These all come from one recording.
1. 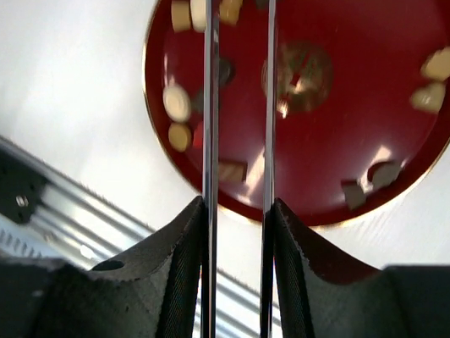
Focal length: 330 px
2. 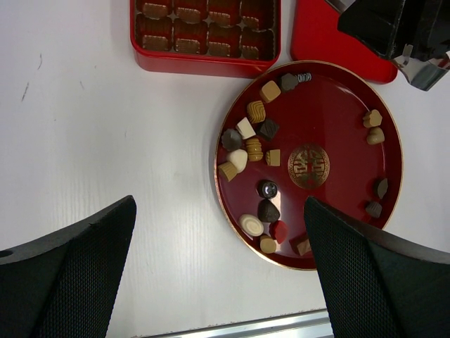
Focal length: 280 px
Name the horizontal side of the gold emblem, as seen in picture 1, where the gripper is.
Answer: Left.
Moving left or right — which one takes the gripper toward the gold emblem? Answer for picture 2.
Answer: Right.
